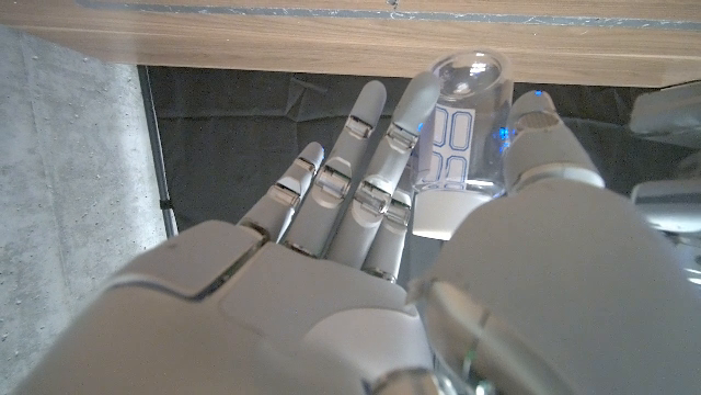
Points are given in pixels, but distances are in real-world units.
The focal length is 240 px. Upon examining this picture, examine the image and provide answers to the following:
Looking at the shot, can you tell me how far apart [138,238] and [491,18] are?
0.912 metres

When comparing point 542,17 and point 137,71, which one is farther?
point 137,71

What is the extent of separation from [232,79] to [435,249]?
0.661 metres

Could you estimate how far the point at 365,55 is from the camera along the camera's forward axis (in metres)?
0.460

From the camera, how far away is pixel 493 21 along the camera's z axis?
0.330 meters

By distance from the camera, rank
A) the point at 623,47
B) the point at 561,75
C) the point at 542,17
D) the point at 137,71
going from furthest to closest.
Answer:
the point at 137,71
the point at 561,75
the point at 623,47
the point at 542,17

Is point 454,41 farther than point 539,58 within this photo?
No

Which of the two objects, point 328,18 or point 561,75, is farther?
point 561,75

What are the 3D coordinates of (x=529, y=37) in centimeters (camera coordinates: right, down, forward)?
(26.5, -23.6, 37.0)

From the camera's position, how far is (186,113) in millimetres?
635

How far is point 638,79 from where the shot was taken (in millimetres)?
525

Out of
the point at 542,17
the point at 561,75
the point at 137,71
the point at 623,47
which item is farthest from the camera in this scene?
the point at 137,71

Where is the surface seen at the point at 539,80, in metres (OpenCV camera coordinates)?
(0.425, -0.266, 0.561)

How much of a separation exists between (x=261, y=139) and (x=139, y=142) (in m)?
0.327

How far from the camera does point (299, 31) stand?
1.251 feet

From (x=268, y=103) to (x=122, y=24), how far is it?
0.908 feet

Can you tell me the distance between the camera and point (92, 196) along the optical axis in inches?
21.78

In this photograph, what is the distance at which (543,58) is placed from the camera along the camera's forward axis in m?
0.439

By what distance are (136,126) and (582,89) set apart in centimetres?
111.6

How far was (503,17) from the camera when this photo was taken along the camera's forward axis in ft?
1.044

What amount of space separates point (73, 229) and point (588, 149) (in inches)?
47.13

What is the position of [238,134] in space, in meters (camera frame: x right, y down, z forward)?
(-0.306, -0.173, 0.637)

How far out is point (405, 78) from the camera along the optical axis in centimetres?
58.3
